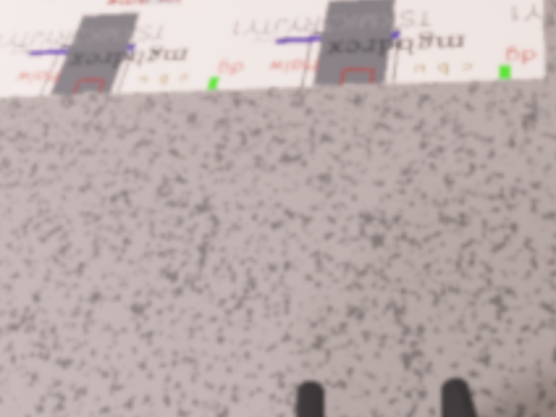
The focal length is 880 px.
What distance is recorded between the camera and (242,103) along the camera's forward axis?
0.244m

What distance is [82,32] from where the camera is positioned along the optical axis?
27.8 centimetres

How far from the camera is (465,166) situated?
214 mm

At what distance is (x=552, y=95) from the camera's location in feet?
0.718

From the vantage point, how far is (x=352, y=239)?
0.212m

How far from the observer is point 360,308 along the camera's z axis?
0.201 metres

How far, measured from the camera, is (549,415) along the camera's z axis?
178 millimetres
